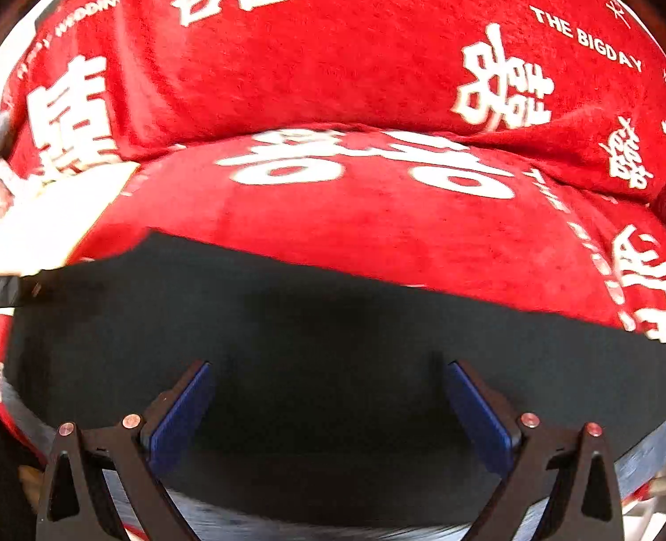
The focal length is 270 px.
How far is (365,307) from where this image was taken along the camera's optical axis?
142mm

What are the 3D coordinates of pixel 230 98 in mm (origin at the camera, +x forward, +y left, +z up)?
(329, 152, 260)

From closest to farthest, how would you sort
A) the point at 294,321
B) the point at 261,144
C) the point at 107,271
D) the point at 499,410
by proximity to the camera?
the point at 499,410
the point at 294,321
the point at 107,271
the point at 261,144

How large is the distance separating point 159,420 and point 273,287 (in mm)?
97

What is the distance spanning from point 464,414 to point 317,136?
14.90 inches

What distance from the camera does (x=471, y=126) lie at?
33.1 cm

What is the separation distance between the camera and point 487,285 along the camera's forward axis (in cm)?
17.3

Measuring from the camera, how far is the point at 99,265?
0.578 feet

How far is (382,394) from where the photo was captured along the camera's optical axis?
0.115m

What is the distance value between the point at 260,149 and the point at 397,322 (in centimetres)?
31.3

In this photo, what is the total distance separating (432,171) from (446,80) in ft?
0.510

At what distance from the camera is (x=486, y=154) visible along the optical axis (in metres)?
0.337

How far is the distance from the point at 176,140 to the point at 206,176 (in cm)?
19.1

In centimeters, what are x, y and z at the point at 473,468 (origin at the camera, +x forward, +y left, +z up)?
(8.7, -6.5, -8.9)

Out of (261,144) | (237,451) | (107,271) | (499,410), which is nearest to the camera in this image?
(499,410)

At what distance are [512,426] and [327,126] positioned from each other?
417 mm

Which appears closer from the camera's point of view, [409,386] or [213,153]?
[409,386]

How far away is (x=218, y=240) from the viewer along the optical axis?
0.211 m

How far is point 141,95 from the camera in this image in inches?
12.44

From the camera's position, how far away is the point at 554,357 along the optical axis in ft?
0.378

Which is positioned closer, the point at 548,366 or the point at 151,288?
the point at 548,366

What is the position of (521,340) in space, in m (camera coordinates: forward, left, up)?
(0.125, -0.108, -0.039)

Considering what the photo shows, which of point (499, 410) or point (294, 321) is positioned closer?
point (499, 410)
